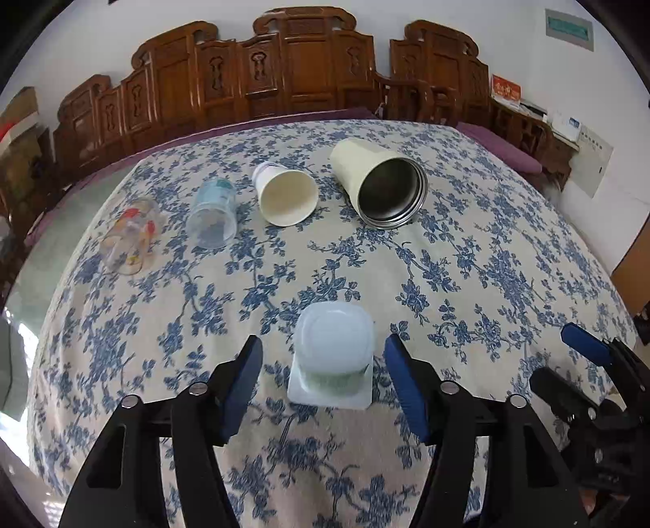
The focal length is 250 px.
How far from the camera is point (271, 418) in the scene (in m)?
0.159

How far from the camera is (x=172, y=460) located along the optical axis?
127 millimetres

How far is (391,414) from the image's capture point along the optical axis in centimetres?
15.9

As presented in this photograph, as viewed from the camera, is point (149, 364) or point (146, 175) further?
point (146, 175)

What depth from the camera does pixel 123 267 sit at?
257 mm

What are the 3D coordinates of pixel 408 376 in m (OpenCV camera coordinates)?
(0.032, 0.039, 0.087)

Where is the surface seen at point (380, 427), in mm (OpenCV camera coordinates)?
(40, 109, 153)

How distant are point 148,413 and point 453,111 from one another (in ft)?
3.345

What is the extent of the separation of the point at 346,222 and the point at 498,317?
20.5cm

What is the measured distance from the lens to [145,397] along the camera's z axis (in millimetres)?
158

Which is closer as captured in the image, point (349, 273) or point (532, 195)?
point (349, 273)

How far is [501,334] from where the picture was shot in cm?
19.5

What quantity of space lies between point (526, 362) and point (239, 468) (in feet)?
0.872

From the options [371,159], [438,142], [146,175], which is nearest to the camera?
[371,159]

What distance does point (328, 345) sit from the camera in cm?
13.4

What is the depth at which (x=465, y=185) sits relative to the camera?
373 millimetres

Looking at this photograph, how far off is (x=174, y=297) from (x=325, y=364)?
190 millimetres

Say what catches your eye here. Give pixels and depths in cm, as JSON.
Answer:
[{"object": "flowery bench", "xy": [487, 260], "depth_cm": 25.7}, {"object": "pale green plastic cup", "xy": [333, 349], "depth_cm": 13.3}]
